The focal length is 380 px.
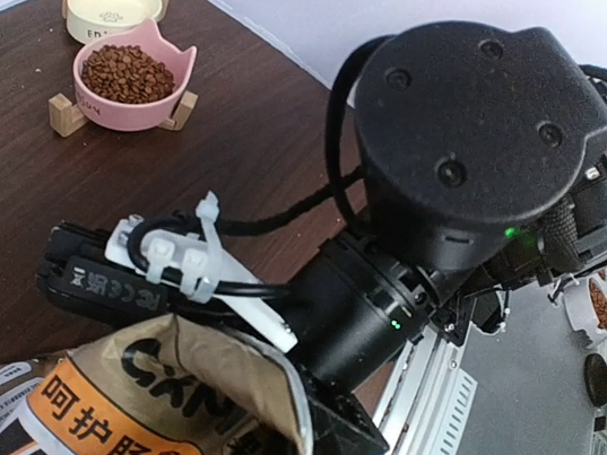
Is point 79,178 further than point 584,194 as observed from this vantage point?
Yes

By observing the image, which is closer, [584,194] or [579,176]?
[579,176]

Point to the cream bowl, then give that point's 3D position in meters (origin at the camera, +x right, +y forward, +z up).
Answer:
[109,27], at (-0.229, 0.366, 0.237)

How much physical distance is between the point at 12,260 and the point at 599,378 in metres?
0.936

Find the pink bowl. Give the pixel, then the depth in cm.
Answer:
(136,116), 34.2 cm

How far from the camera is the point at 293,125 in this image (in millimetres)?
495

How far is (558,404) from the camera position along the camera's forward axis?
0.488 m

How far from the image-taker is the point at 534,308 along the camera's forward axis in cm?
56.5

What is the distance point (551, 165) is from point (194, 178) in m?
0.361

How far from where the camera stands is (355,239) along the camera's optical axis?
152 millimetres

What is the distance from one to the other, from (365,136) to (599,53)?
1.834 ft

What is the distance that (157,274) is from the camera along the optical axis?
0.369ft

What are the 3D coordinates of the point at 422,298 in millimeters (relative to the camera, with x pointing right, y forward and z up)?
(47, 145, -28)

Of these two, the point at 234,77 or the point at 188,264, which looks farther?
the point at 234,77

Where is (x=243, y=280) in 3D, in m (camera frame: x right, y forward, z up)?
(-0.020, 0.127, -0.018)

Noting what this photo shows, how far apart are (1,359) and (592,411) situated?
89.1 centimetres

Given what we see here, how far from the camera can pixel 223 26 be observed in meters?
0.539

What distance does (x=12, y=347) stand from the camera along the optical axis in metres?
0.233

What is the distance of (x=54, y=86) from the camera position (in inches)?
13.98
